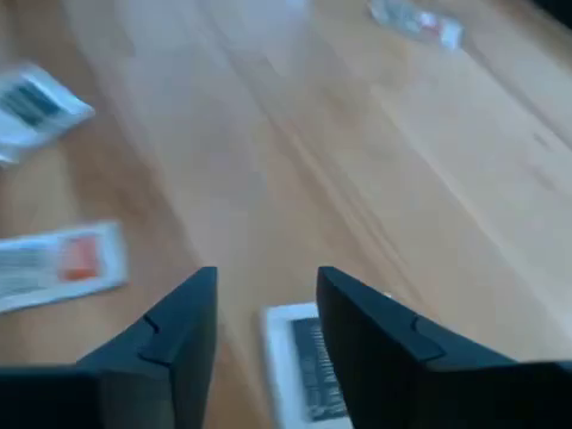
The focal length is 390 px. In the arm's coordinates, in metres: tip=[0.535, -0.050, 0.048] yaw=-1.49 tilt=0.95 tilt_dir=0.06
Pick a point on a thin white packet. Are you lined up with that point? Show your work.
Thin white packet: pixel (18, 112)
Where the gripper would land if lowered straight down: (260, 336)
Gap right in the image ≈ -0.125 m
Gap up in the image ≈ 0.111 m
Image right, in the arm's axes = (cos(yaw), sin(yaw)) = (cos(-1.49), sin(-1.49)) = (0.081, -0.997)
Image up, in the arm's axes = (-sin(yaw), cos(yaw)) = (0.997, 0.081)
Move = gap right × image right + gap up × image up = -0.125 × (0.081, -0.997) + 0.111 × (0.997, 0.081) = (0.101, 0.134) m
New position = tip + move = (0.535, -0.050) + (0.101, 0.134) = (0.636, 0.084) m
Length of the move = √(0.101² + 0.134²) = 0.168 m
Lined up (within 0.02 m)? 0.168 ≥ 0.02, so no
